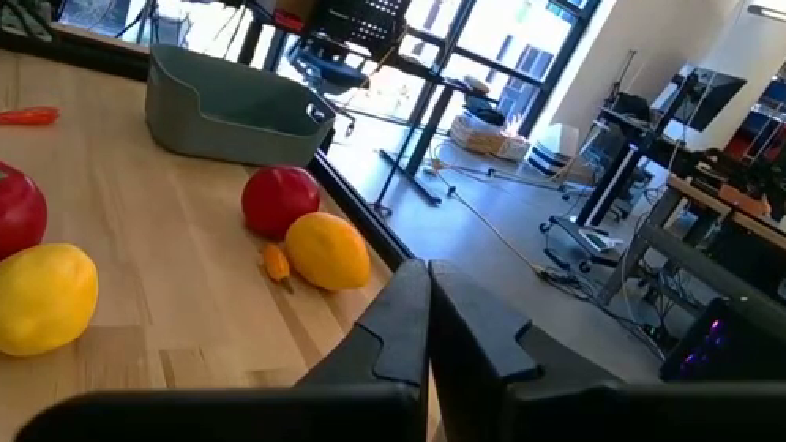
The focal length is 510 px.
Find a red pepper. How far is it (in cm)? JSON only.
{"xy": [32, 116], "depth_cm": 45.6}
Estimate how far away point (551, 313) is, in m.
2.718
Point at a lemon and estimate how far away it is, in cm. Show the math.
Pixel: (38, 289)
Edges: (37, 247), (37, 354)
Apparent size = 354 - 247 = 107 px
Real size: about 5.3 cm
Distance from the camera = focal length * real size / apparent size = 510 * 5.3 / 107 = 25.3 cm
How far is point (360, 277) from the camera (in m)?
0.410
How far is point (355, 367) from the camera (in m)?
0.062
